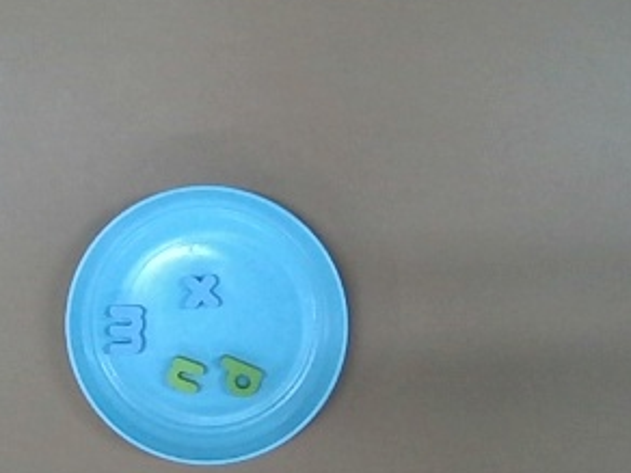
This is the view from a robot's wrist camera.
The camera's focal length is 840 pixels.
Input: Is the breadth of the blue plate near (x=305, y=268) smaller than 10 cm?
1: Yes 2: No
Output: 2
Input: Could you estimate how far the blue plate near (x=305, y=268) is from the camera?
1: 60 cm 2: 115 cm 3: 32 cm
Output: 1
